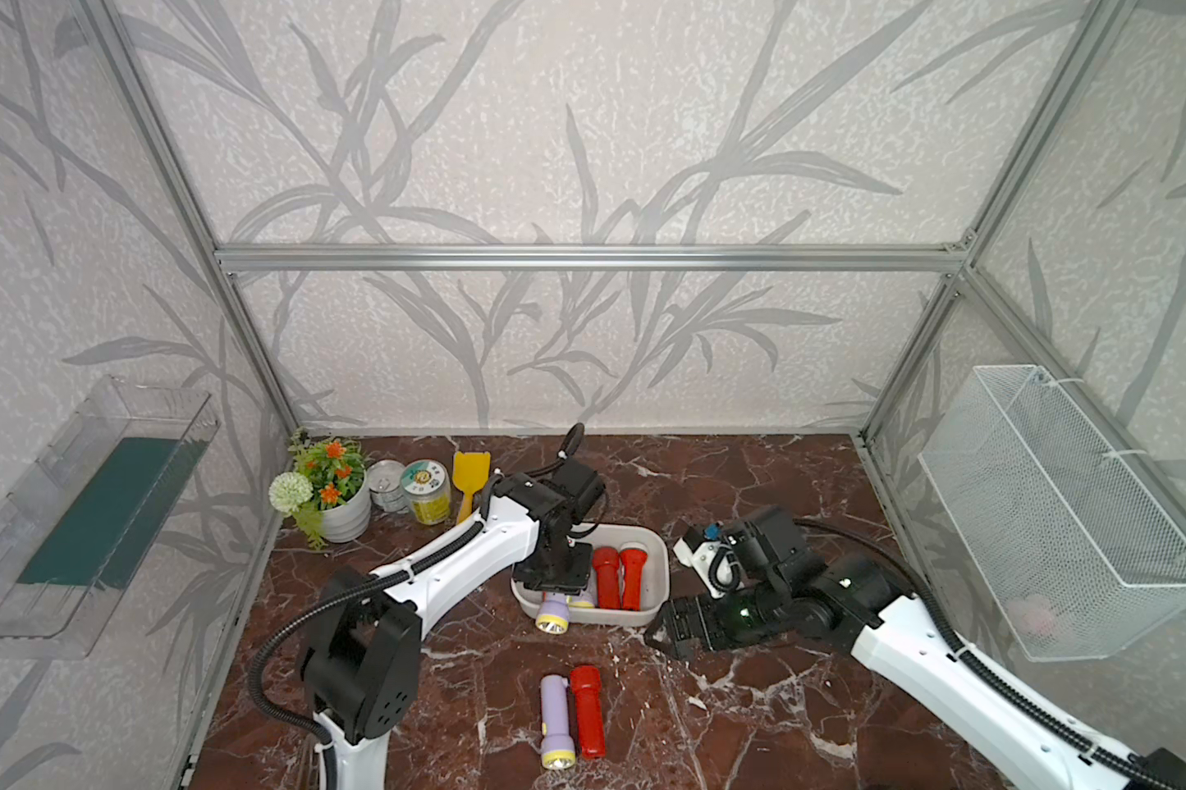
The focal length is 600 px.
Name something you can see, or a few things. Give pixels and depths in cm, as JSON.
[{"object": "potted orange flower plant", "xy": [327, 491], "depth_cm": 96.9}]
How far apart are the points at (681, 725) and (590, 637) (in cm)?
18.5
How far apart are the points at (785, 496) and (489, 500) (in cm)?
73.0
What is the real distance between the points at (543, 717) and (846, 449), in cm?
80.8
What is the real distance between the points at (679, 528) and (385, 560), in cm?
52.2
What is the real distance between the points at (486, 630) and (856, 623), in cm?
59.2
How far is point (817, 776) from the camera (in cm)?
82.5
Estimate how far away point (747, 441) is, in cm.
122.7
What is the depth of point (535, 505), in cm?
63.9
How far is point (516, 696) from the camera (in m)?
0.89
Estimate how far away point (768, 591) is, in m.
0.62
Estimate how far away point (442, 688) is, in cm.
90.1
